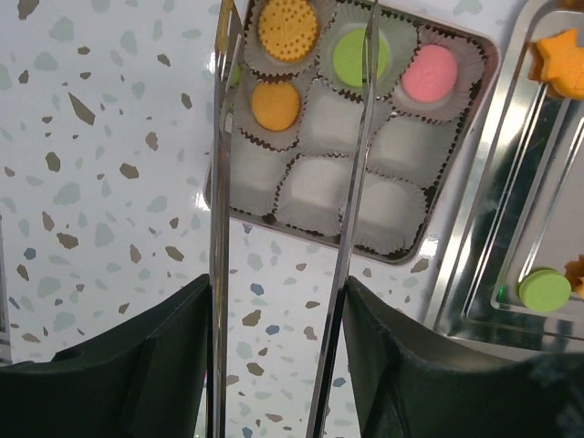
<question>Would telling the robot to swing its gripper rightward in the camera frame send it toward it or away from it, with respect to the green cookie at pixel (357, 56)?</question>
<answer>Toward it.</answer>
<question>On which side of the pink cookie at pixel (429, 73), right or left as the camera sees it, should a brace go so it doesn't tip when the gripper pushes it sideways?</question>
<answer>Right.</answer>
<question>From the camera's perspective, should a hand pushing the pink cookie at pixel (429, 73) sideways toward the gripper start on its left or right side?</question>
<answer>Right.</answer>
